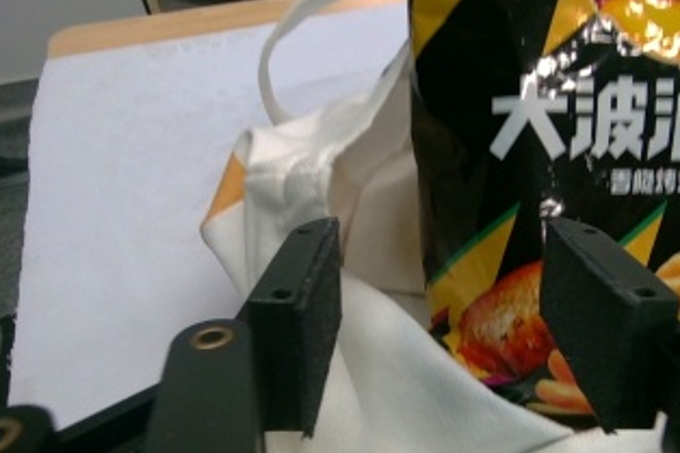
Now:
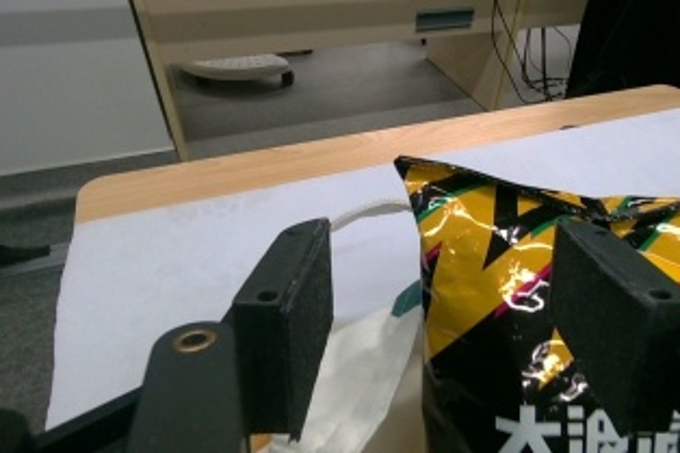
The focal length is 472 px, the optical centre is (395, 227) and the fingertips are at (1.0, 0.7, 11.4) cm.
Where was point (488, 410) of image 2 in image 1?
[485, 95]
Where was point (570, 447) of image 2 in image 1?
[578, 126]
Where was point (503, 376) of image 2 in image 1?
[499, 48]
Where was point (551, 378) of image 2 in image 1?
[556, 44]
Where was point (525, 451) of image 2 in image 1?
[526, 130]
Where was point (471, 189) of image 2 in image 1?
out of view
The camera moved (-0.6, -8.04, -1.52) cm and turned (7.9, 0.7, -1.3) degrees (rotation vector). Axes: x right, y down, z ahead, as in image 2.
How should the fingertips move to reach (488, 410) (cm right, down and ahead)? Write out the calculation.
In image 1: (485, 95)
Lens distortion: small
Without the rotation = (485, 95) rotated by (-7.9, -0.7, 1.3) degrees = (479, 165)
Parallax in y = 165 − 410 = -245 px
Pixels from centre = 165 − 227 = -62 px
Depth = (focal length × move down − pixels from centre × move ahead) ÷ parallax = (472 × (-8.04) − (-62) × (-1.52)) ÷ (-245) = (-3794.88 − 94.24) ÷ (-245) = -3889.12 ÷ (-245) = 15.9 cm
Right of the camera = (x − centre x) × depth ÷ focal length = (488 − 395) × 15.9 ÷ 472 = 3.1 cm
Down from the camera = (y − centre y) × depth ÷ focal length = (410 − 227) × 15.9 ÷ 472 = 6.2 cm
From the fingertips = (right, down, depth) − fingertips = (3.1, 6.2, 15.9) − (1.0, 0.7, 11.4) = (2.1, 5.5, 4.5) cm
If I closed now, would that point be between the fingertips? no
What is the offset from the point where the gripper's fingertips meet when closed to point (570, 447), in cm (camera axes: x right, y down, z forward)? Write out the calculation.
In image 1: (578, 126)
Lens distortion: small
Without the rotation = (578, 126) rotated by (-7.9, -0.7, 1.3) degrees = (569, 197)
Parallax in y = 197 − 447 = -250 px
Pixels from centre = 197 − 227 = -30 px
Depth = (focal length × move down − pixels from centre × move ahead) ÷ parallax = (472 × (-8.04) − (-30) × (-1.52)) ÷ (-250) = (-3794.88 − 45.6) ÷ (-250) = -3840.48 ÷ (-250) = 15.4 cm
Right of the camera = (x − centre x) × depth ÷ focal length = (570 − 395) × 15.4 ÷ 472 = 5.7 cm
Down from the camera = (y − centre y) × depth ÷ focal length = (447 − 227) × 15.4 ÷ 472 = 7.2 cm
From the fingertips = (right, down, depth) − fingertips = (5.7, 7.2, 15.4) − (1.0, 0.7, 11.4) = (4.7, 6.5, 4.0) cm
If I closed now, would that point be between the fingertips? no
